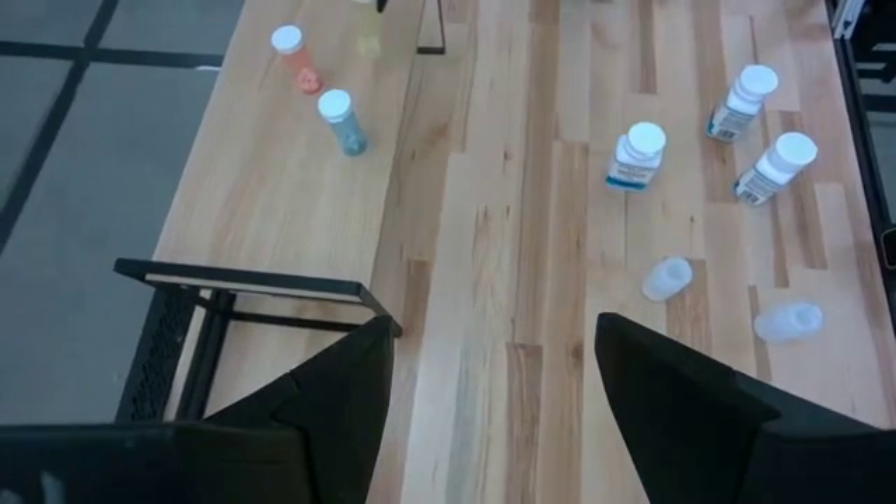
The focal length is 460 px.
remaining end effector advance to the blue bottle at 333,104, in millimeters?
283 millimeters.
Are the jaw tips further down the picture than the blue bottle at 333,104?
Yes.
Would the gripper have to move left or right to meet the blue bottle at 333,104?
left
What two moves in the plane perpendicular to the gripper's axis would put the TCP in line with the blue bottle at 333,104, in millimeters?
106 millimeters left, 47 millimeters up.
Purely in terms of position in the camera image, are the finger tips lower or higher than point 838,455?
Higher.
